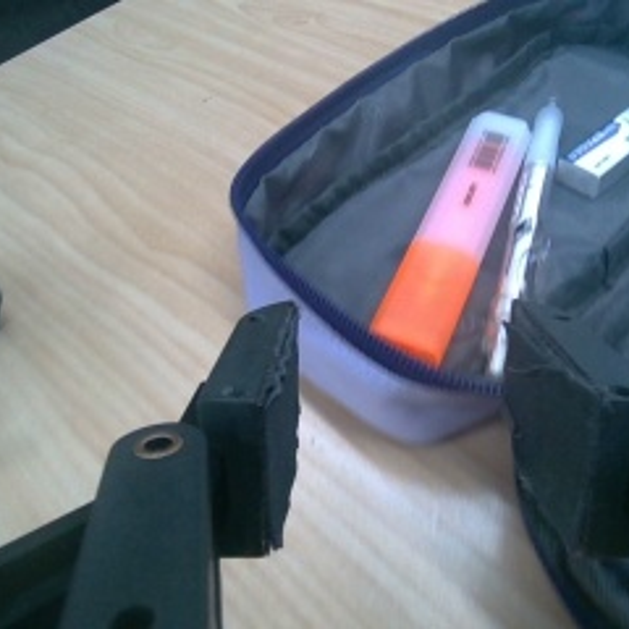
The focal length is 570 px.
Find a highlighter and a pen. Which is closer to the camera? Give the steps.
Highlighter: pixel (420, 307), depth ≈ 17.8 cm
Pen: pixel (538, 163), depth ≈ 21.8 cm
Compare the depths: 17.8 < 21.8
Closer: highlighter
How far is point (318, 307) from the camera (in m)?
0.157
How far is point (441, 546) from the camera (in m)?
0.154
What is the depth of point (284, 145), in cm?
20.6
